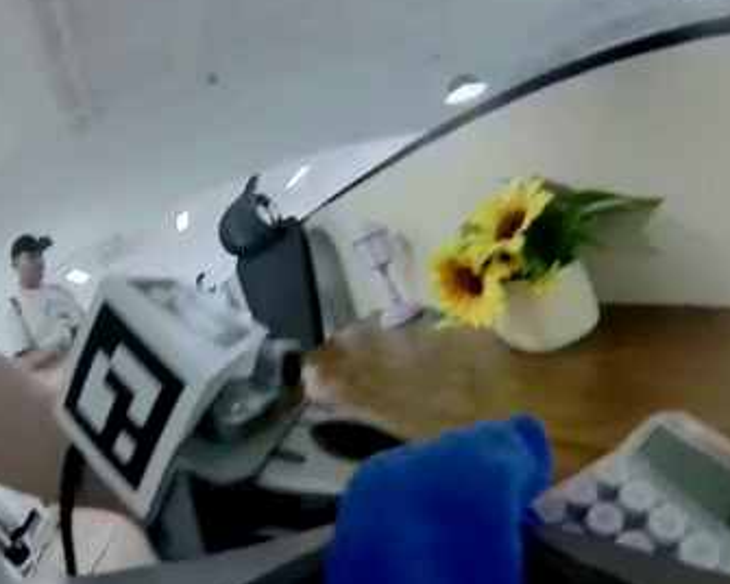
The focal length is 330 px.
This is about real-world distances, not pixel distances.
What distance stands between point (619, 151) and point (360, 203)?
0.50 m

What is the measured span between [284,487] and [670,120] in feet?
1.33

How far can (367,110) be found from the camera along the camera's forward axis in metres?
4.59

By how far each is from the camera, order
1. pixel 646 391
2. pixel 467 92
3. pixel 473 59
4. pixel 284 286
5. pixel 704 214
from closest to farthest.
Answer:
pixel 646 391
pixel 704 214
pixel 284 286
pixel 467 92
pixel 473 59

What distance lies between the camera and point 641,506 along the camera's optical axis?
0.09 meters

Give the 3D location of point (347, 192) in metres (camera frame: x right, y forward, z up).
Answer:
(-0.040, 0.718, 0.212)

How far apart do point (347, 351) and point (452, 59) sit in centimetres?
541.0

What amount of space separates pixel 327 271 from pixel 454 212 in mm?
522

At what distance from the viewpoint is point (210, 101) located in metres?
3.69

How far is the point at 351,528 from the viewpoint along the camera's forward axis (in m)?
0.06

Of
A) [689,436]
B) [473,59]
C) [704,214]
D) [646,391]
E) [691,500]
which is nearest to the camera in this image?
[691,500]

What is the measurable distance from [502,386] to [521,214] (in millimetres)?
164

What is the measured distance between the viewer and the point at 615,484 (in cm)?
11.0

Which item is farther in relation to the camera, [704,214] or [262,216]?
[262,216]

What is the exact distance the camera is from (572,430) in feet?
0.63

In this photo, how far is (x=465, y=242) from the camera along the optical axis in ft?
0.97

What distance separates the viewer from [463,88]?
3807 mm

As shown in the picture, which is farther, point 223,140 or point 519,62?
point 519,62

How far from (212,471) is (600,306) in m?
0.41

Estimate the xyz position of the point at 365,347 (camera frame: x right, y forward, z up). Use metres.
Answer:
(-0.002, 0.570, -0.096)

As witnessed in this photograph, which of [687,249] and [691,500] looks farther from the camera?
[687,249]

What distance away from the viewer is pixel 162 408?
10.2cm

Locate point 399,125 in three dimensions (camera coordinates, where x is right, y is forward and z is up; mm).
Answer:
(456, 5024, 2617)
